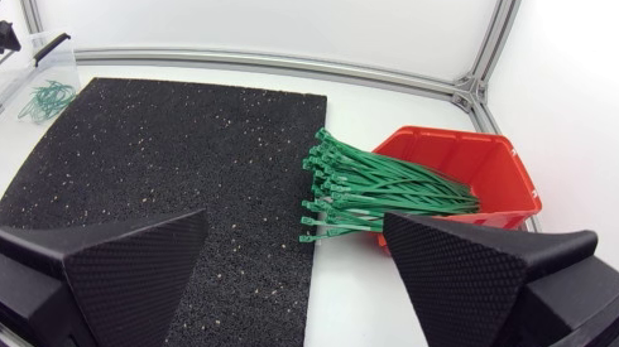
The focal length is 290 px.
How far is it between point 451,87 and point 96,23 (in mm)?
986

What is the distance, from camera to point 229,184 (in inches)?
16.39

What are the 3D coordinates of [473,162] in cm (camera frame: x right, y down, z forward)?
(26.3, -1.2, 40.9)

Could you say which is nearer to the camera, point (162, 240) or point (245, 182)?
point (162, 240)

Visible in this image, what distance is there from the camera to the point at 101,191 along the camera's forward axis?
14.71 inches

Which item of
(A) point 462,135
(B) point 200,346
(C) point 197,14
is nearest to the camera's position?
(B) point 200,346

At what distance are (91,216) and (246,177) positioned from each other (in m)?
0.259

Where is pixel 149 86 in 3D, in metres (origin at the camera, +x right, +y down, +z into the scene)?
(-0.357, -0.188, 0.549)

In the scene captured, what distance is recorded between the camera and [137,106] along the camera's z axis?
0.505 meters

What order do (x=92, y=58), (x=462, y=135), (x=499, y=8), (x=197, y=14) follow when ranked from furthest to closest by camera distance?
(x=92, y=58) > (x=197, y=14) > (x=499, y=8) > (x=462, y=135)

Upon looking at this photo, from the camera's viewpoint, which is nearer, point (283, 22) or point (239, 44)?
point (283, 22)

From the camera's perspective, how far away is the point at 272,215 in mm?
394

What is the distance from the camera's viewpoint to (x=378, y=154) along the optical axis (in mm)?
391

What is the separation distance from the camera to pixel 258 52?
0.627 m

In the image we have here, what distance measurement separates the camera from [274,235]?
375 mm

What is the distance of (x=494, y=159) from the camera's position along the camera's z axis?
396 mm

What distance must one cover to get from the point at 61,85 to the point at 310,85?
61.5cm

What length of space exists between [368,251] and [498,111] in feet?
1.490

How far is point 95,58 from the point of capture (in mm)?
613

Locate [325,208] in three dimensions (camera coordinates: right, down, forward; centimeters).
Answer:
(1.8, 4.1, 33.3)

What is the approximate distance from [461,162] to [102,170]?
0.590 metres

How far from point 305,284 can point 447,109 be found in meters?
0.526

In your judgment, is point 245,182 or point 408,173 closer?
point 408,173
